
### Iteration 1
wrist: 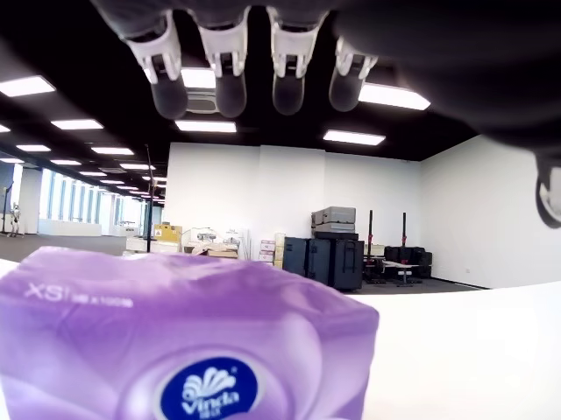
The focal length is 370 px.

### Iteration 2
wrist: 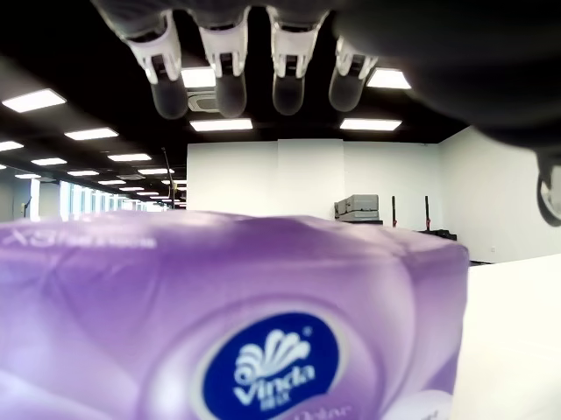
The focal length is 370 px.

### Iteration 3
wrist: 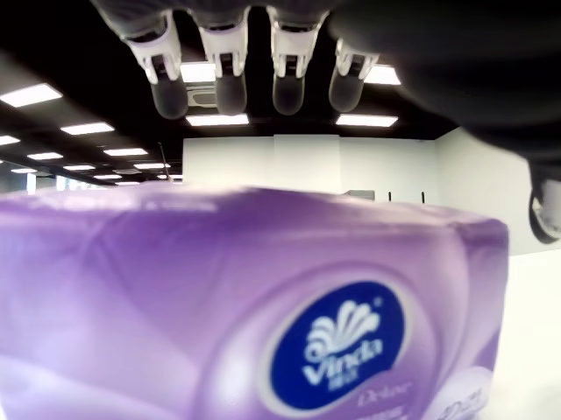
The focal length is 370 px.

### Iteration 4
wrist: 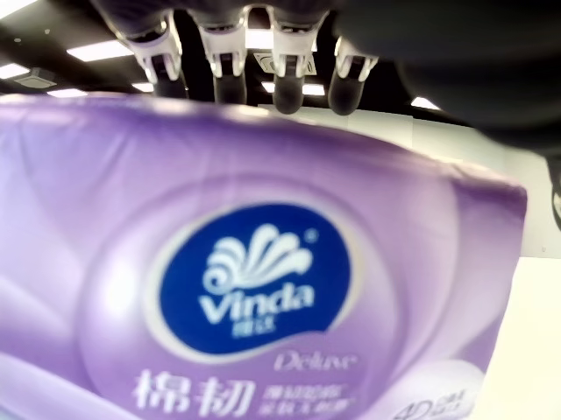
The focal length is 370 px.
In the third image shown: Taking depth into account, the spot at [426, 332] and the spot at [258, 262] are four centimetres apart.
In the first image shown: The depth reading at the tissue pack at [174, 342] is eight centimetres.
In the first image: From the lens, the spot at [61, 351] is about seven centimetres away.
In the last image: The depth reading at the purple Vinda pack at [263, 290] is five centimetres.
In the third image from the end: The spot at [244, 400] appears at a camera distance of six centimetres.
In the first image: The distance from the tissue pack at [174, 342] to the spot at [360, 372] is six centimetres.
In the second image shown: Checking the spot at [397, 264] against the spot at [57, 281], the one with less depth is the spot at [57, 281].
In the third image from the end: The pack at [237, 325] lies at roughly six centimetres from the camera.
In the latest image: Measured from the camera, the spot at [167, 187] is five centimetres away.
